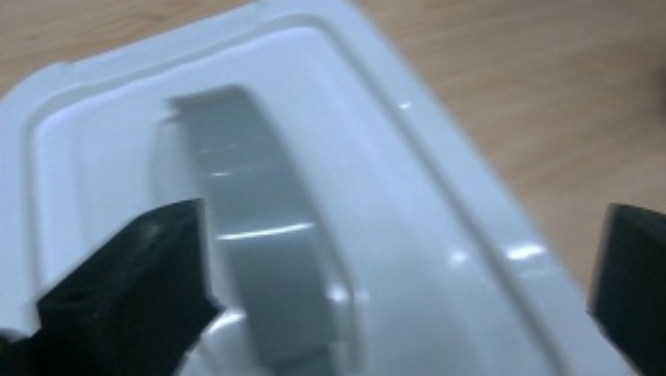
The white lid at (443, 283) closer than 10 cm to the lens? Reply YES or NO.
NO.
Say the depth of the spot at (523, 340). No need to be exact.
Approximately 14 cm.
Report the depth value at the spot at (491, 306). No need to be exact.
Approximately 15 cm.
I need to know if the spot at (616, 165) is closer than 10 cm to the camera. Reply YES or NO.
NO.
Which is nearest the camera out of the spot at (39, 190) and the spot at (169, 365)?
The spot at (169, 365).
